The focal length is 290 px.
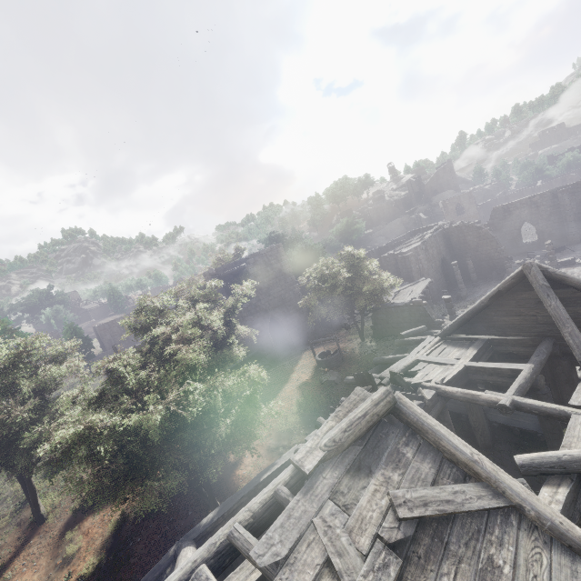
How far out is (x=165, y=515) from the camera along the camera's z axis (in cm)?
1266

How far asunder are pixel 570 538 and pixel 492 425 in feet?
31.7

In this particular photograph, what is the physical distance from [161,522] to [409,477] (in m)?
12.7

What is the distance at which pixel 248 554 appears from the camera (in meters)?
3.91

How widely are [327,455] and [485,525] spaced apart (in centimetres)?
248

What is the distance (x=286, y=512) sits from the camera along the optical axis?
14.1 ft

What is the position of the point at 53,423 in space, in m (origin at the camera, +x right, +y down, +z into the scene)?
(-9.84, 5.52, 12.06)

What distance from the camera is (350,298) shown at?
69.5ft

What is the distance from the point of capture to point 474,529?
4.29m

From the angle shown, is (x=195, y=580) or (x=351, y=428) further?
(x=351, y=428)

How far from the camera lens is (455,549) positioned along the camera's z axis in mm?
4059

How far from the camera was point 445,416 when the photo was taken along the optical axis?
1086 centimetres

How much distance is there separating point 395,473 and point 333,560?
1.71 meters

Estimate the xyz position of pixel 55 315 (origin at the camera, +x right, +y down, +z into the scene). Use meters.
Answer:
(-53.61, 5.71, 66.57)

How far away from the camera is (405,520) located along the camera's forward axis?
13.9ft

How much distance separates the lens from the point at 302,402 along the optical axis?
17.1 m

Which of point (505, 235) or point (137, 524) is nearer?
point (137, 524)

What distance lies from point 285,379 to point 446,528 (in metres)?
16.8

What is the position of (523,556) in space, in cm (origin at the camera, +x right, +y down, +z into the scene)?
(325, 372, 404)

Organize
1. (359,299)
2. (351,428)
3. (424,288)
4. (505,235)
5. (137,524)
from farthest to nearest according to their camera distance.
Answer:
(505,235)
(424,288)
(359,299)
(137,524)
(351,428)

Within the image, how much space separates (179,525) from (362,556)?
11.6 metres

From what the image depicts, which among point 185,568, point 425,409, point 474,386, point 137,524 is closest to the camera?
point 185,568

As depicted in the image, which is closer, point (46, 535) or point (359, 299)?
point (46, 535)
